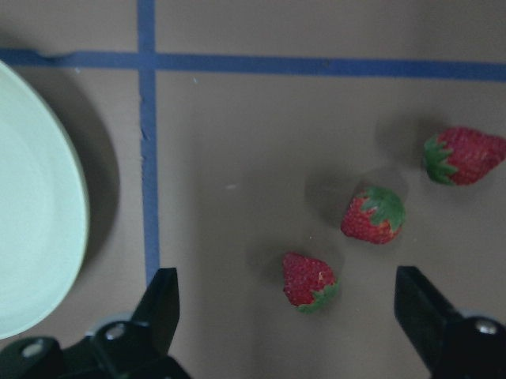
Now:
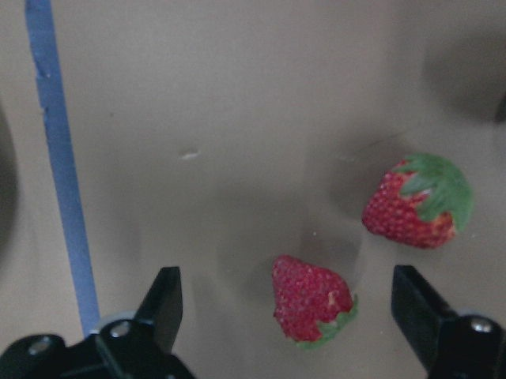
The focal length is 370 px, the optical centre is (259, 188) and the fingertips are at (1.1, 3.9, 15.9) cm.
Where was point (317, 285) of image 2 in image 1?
[311, 268]
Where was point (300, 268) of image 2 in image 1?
[301, 258]
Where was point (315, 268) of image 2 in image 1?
[310, 258]
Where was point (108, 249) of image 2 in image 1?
[172, 249]
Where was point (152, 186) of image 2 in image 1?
[204, 205]
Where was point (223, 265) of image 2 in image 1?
[248, 258]
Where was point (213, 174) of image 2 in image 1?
[244, 197]
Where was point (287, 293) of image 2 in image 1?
[292, 274]
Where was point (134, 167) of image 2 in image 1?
[194, 193]
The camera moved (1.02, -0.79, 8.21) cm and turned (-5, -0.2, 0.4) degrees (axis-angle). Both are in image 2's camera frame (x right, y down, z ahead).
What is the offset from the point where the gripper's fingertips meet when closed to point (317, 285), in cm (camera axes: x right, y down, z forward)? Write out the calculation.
In image 1: (311, 268)
Lens distortion: small
Corrected for the turn = (311, 268) rotated by (5, 0.2, -0.4) degrees = (312, 234)
Shift in y = 234 - 285 = -51 px
Pixels from centre = 234 - 188 = 46 px
Depth = (focal length * move down - pixels from centre * move ahead) / shift = (370 * (-0.79) - 46 * 8.21) / (-51) = (-292.3 - 377.66) / (-51) = -669.96 / (-51) = 13.1 cm
Right of the camera = (x - centre x) * depth / focal length = (317 - 259) * 13.1 / 370 = 2.1 cm
Down from the camera = (y - centre y) * depth / focal length = (285 - 188) * 13.1 / 370 = 3.4 cm
From the fingertips = (right, down, depth) - fingertips = (2.1, 3.4, 13.1) - (1.1, 3.9, 15.9) = (1.0, -0.5, -2.8) cm
Would closing now pinch that exact spot? maybe
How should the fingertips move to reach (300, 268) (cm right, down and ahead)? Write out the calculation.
In image 1: (301, 258)
Lens distortion: small
Corrected for the turn = (301, 258) rotated by (5, 0.2, -0.4) degrees = (302, 225)
Shift in y = 225 - 268 = -43 px
Pixels from centre = 225 - 188 = 37 px
Depth = (focal length * move down - pixels from centre * move ahead) / shift = (370 * (-0.79) - 37 * 8.21) / (-43) = (-292.3 - 303.77) / (-43) = -596.07 / (-43) = 13.9 cm
Right of the camera = (x - centre x) * depth / focal length = (300 - 259) * 13.9 / 370 = 1.5 cm
Down from the camera = (y - centre y) * depth / focal length = (268 - 188) * 13.9 / 370 = 3.0 cm
From the fingertips = (right, down, depth) - fingertips = (1.5, 3.0, 13.9) - (1.1, 3.9, 15.9) = (0.4, -0.9, -2.0) cm
Would closing now pinch that exact spot? maybe
